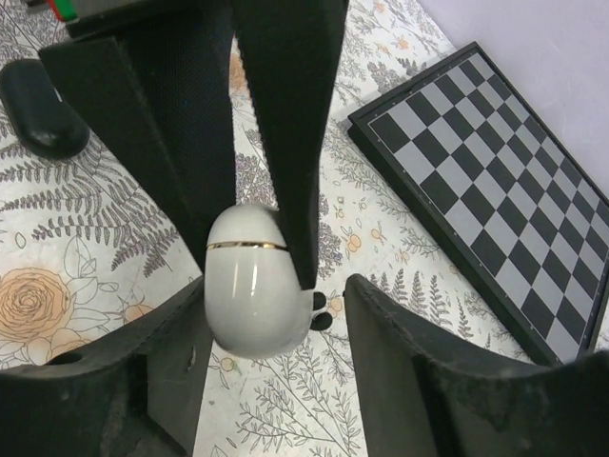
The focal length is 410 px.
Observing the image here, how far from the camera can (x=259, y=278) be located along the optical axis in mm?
107

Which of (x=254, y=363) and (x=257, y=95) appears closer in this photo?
(x=257, y=95)

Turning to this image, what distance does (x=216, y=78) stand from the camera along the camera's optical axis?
0.131 metres

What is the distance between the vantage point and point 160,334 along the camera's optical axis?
8.7 centimetres

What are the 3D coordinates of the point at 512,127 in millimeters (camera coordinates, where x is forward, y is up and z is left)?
(515, 124, -253)

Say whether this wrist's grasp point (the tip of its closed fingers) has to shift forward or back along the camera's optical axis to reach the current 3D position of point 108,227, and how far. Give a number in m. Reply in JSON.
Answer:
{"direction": "forward", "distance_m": 0.092}

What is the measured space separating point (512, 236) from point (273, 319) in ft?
1.225

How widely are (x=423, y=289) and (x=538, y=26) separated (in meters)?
0.391

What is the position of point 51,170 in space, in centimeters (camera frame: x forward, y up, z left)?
(23.8, 3.5, 15.2)

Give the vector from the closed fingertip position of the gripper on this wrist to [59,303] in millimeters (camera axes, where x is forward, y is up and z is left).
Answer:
(63, -20, 122)

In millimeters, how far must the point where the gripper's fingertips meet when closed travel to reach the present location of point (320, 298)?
137

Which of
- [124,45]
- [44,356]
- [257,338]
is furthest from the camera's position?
[44,356]

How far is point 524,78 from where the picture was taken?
557mm

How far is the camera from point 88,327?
21.4 centimetres

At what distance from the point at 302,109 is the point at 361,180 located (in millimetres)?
283

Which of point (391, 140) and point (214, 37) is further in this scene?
point (391, 140)

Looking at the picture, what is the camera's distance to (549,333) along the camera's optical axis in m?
0.382

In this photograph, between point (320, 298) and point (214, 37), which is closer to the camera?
point (214, 37)

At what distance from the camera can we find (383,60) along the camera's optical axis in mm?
472

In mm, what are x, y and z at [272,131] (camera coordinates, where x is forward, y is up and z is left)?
(95, 22, 7)

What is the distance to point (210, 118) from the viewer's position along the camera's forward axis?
0.125 meters

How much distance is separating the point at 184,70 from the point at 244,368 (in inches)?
7.40

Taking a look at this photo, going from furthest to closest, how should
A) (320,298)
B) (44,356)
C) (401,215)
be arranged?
(401,215) > (320,298) > (44,356)

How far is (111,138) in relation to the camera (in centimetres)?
10.0

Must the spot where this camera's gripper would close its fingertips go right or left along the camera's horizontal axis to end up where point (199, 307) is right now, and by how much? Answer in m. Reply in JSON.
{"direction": "left", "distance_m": 0.021}

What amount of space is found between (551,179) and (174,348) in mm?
537

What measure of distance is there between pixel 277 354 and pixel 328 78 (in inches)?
2.91
